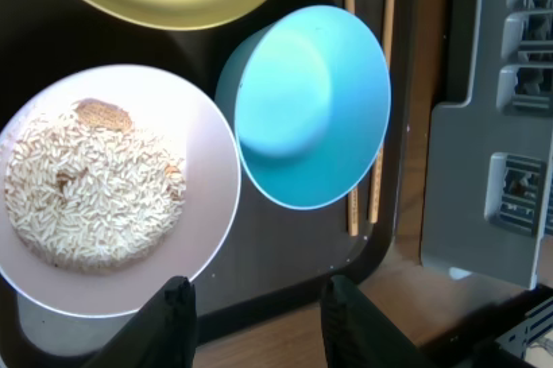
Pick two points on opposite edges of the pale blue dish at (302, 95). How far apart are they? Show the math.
Physical size ≈ 11.6 cm
Edge pixels: (276, 24), (347, 190)
Size in pixels = sqrt((347 - 276)^2 + (190 - 24)^2) = 181 px
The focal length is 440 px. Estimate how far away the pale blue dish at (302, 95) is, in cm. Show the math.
Distance from the camera = focal length * physical size / size in pixels = 440 * 11.6 / 181 = 28.2 cm
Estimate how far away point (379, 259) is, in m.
0.368
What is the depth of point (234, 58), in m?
0.256
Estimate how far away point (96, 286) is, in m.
0.222
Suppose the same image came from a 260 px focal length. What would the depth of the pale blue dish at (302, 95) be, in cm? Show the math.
Distance from the camera = focal length * physical size / size in pixels = 260 * 11.6 / 181 = 16.7 cm
